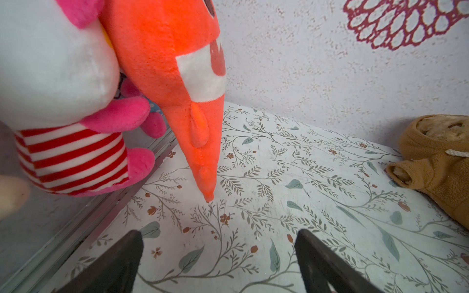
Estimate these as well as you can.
> State whether the orange plush @ [162, 63] appears left or right of the gripper.
left
> How far back from the lens is the orange plush @ [162, 63]?
about 11 centimeters
> Tell me whether the orange plush @ [162, 63] is above or below the gripper axis in the wrist view, and how far.
up 8 centimeters
